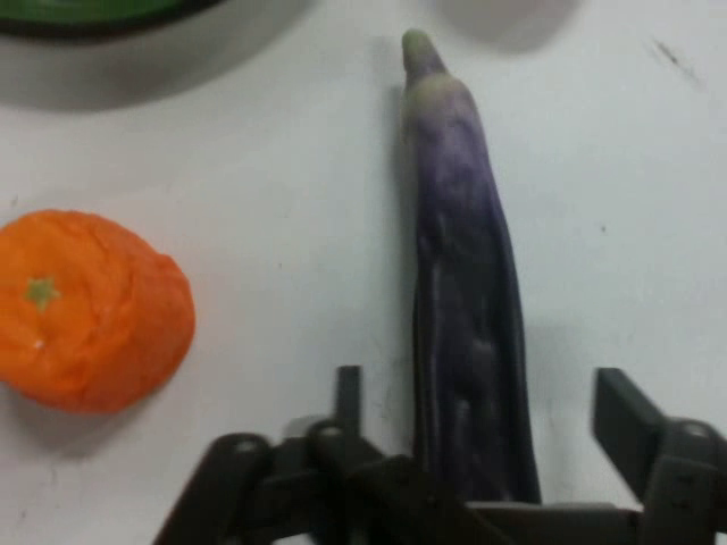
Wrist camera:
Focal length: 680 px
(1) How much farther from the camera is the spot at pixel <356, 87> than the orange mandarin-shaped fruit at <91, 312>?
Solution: 5.7 cm
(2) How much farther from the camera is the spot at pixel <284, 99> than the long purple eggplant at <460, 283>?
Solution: 3.6 cm
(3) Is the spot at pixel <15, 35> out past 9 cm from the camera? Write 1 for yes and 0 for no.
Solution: 1
